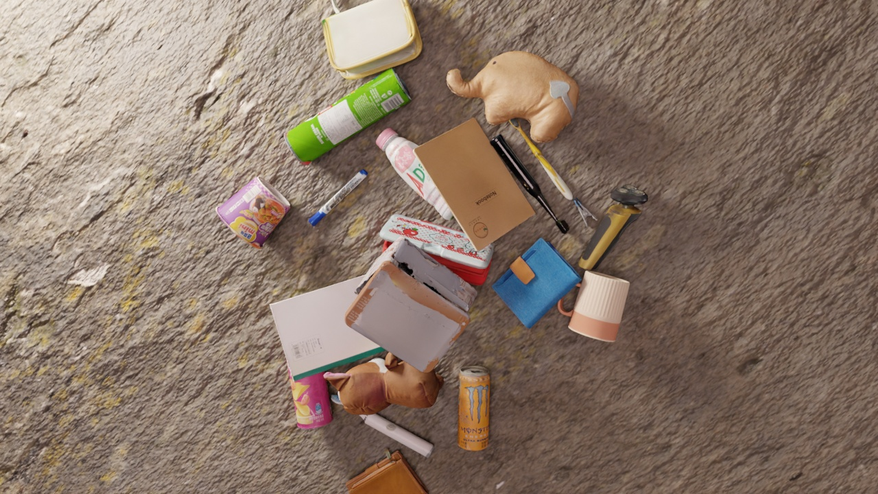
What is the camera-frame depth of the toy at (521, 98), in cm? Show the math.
Opposite edges: (448, 71), (572, 118)
True size across the line of sight ≈ 22.9 cm
Apparent size = sqrt((572 - 448)^2 + (118 - 71)^2) = 133 px
Focal length ≈ 630 px
Distance = focal length * true size / apparent size = 630 * 22.9 / 133 = 108.5 cm
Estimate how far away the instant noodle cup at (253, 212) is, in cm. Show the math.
Opposite edges: (275, 189), (234, 233)
True size across the line of sight ≈ 11.3 cm
Apparent size = sqrt((275 - 234)^2 + (233 - 189)^2) = 60 px
Distance = focal length * true size / apparent size = 630 * 11.3 / 60 = 118.7 cm
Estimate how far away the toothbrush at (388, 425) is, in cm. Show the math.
Opposite edges: (330, 397), (432, 452)
True size across the line of sight ≈ 22.3 cm
Apparent size = sqrt((432 - 330)^2 + (452 - 397)^2) = 116 px
Distance = focal length * true size / apparent size = 630 * 22.3 / 116 = 121.1 cm
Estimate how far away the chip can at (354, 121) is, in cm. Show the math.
Opposite edges: (292, 151), (403, 83)
True size across the line of sight ≈ 23.6 cm
Apparent size = sqrt((403 - 292)^2 + (151 - 83)^2) = 130 px
Distance = focal length * true size / apparent size = 630 * 23.6 / 130 = 114.4 cm
